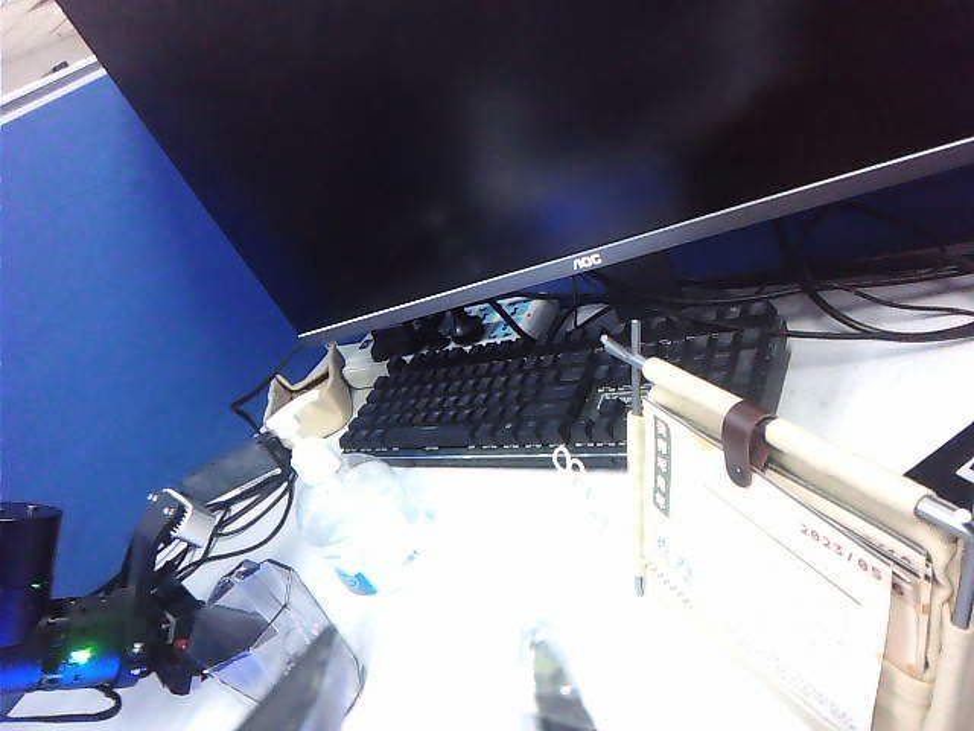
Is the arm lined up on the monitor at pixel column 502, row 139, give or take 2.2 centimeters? No.
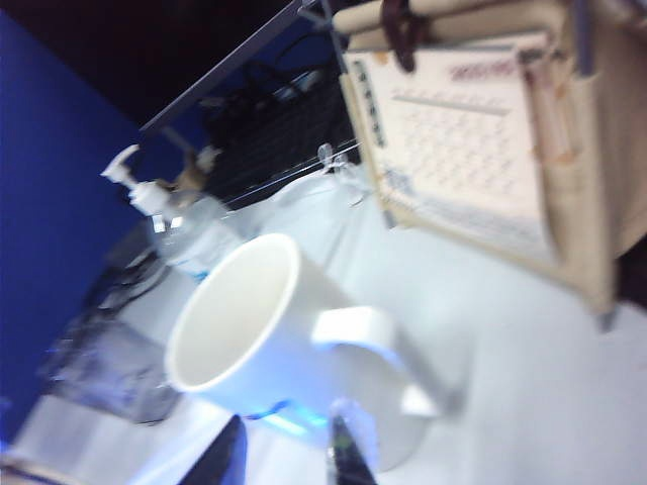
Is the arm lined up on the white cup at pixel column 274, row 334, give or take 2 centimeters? No.
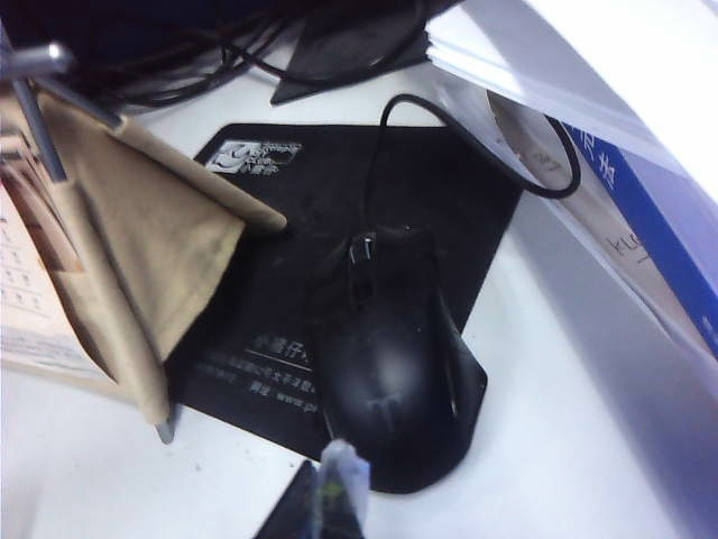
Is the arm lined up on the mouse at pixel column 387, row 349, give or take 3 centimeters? No.
